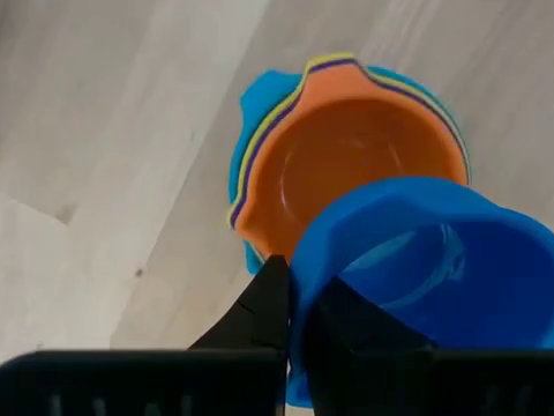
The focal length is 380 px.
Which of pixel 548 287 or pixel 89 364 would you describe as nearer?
pixel 89 364

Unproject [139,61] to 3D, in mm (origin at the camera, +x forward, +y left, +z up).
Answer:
(177, 67, 70)

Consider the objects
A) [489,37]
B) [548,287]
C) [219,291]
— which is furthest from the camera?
[219,291]

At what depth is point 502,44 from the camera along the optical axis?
0.171 meters

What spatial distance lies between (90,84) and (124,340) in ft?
0.463

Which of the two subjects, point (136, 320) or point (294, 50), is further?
point (136, 320)

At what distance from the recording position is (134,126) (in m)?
0.184

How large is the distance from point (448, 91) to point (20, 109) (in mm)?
210

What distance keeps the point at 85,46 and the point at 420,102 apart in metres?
0.156

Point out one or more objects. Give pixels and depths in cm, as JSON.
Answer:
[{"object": "orange cup", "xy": [351, 162], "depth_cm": 15.8}]

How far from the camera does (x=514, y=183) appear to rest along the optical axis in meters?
0.184

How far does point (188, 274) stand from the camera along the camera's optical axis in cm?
20.1

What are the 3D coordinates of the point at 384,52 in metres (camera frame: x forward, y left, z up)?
(0.173, -0.049, 0.071)

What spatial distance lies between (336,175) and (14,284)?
0.191 meters

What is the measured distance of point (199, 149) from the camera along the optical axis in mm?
186

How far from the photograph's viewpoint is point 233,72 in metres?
0.177

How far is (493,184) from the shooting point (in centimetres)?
18.5

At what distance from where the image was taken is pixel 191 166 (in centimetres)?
18.8
